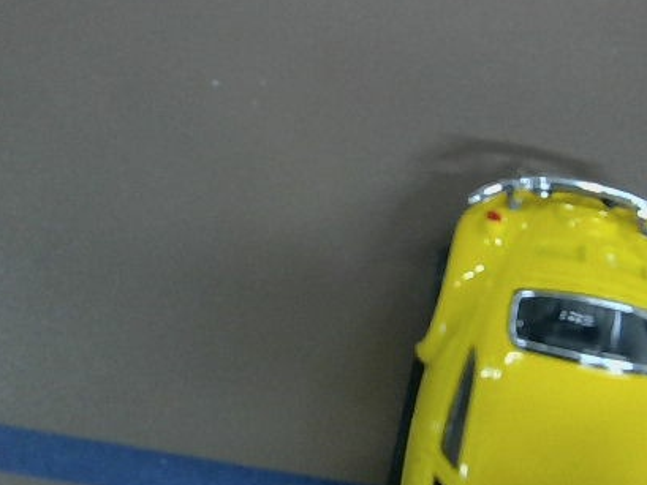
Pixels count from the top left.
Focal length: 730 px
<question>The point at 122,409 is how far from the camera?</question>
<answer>6.2 in, roughly.</answer>
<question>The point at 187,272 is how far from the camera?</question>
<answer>6.1 in, roughly.</answer>
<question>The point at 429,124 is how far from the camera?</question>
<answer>5.8 in, roughly.</answer>
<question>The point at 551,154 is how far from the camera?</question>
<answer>5.8 in, roughly.</answer>
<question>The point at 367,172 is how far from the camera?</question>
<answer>5.9 in, roughly.</answer>
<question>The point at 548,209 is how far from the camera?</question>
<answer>5.1 in, roughly.</answer>
